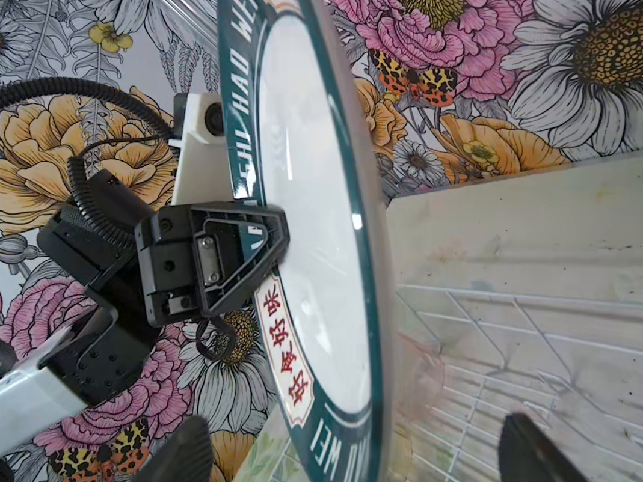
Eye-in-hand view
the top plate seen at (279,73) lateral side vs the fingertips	Left.
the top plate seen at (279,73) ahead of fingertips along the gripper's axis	13.3 cm.
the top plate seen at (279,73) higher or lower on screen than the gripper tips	Higher.
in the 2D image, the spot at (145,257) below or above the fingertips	Above.
